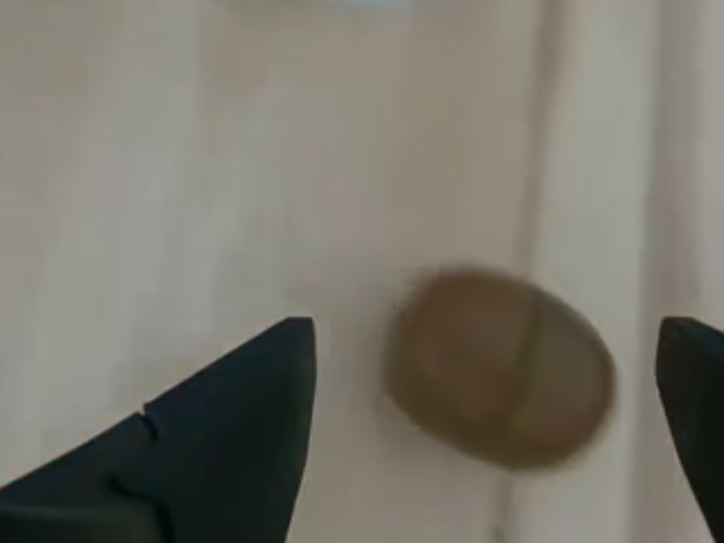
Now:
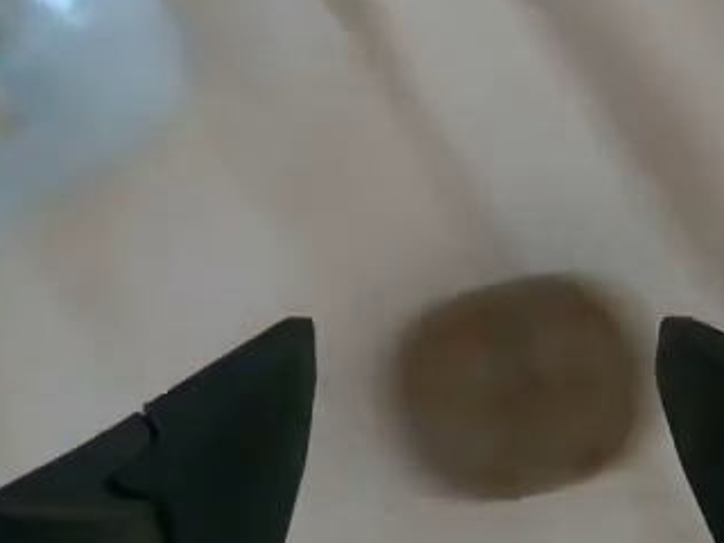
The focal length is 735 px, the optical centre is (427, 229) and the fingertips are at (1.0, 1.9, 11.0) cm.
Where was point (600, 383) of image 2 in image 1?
[577, 386]
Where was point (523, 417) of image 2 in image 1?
[509, 398]
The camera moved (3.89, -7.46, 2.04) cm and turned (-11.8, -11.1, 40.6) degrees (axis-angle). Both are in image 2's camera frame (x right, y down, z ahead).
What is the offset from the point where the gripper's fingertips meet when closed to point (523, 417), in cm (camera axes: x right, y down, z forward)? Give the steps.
Match in image 1: (509, 398)
Lens distortion: small
Without the rotation = (509, 398) rotated by (11.8, 11.1, -40.6) degrees = (687, 114)
Parallax in y = 114 - 417 = -303 px
Pixels from centre = 114 - 229 = -115 px
Depth = (focal length * move down - pixels from centre * move ahead) / parallax = (735 * (-7.46) - (-115) * 2.04) / (-303) = (-5483.1 - (-234.6)) / (-303) = -5248.5 / (-303) = 17.3 cm
Right of the camera = (x - centre x) * depth / focal length = (523 - 427) * 17.3 / 735 = 2.3 cm
Down from the camera = (y - centre y) * depth / focal length = (417 - 229) * 17.3 / 735 = 4.4 cm
Offset = (right, down, depth) - fingertips = (2.3, 4.4, 17.3) - (1.0, 1.9, 11.0) = (1.3, 2.5, 6.3) cm
Would closing now pinch that exact spot? no
